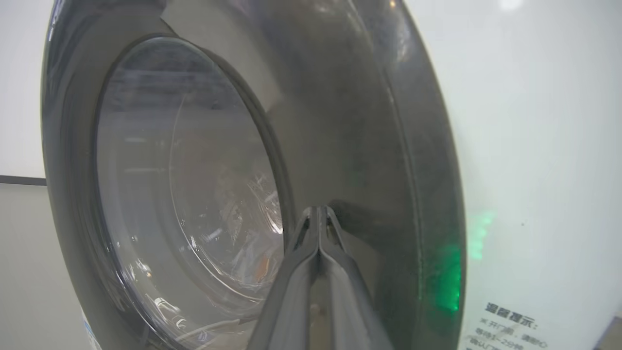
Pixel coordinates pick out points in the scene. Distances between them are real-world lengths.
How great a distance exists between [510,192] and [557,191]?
1.4 centimetres

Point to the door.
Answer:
(369, 146)

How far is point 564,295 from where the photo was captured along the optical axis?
0.077 meters

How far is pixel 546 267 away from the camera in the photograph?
3.16 inches

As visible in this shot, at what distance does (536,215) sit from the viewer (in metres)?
0.084

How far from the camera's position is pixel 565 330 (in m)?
0.078

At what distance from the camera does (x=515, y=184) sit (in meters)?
0.089

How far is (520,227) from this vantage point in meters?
0.088

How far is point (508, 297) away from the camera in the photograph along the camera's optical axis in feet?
0.295

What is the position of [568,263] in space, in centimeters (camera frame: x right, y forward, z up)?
(8.7, 7.6, -3.0)

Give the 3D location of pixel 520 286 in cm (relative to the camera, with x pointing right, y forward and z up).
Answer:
(7.9, 8.7, -4.2)

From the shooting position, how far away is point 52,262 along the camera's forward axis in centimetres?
29.9
